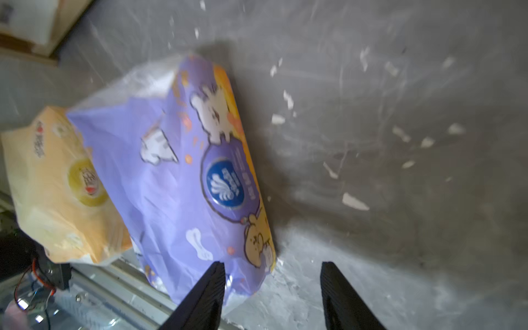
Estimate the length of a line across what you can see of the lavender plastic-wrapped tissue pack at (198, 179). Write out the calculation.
Actual size ≈ 9.5 cm
Endpoints: (122, 217), (249, 154)
Apparent size = √((249 − 122)² + (217 − 154)²) = 142 px
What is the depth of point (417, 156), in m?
0.101
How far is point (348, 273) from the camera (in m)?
0.126
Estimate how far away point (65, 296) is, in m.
0.292
